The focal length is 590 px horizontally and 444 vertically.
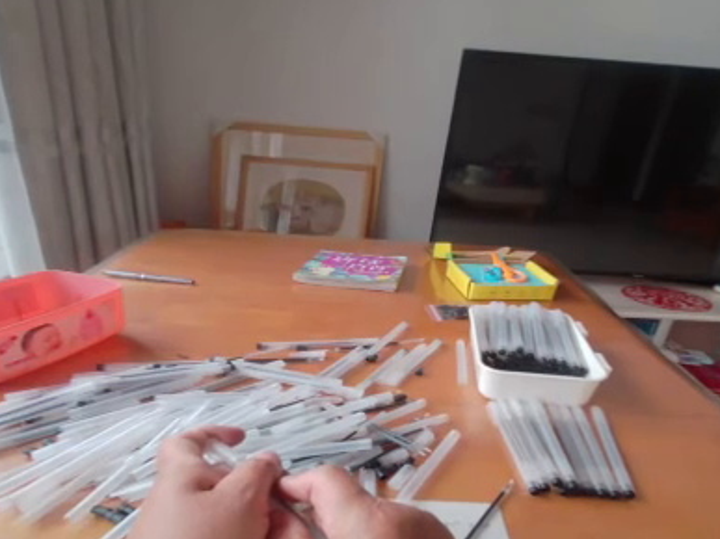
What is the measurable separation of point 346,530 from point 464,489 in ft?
0.707

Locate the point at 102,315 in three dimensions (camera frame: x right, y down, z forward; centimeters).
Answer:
(-28.2, 7.0, 65.1)

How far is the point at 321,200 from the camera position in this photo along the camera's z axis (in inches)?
70.60

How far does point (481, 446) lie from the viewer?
0.504m

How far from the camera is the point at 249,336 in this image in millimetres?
722

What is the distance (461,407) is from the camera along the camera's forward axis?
0.575m

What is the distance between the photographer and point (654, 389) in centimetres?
62.7

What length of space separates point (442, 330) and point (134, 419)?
408 millimetres

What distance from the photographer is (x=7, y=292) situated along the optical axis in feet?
2.302

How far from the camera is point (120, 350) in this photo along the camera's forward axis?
2.306 feet

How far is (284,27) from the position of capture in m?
1.702

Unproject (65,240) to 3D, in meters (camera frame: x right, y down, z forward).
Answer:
(-0.601, -0.074, 1.234)

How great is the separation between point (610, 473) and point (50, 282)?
2.197 feet

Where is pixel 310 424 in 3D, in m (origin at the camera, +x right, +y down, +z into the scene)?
(-0.041, 0.174, 0.485)

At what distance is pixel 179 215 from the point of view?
1.898 metres
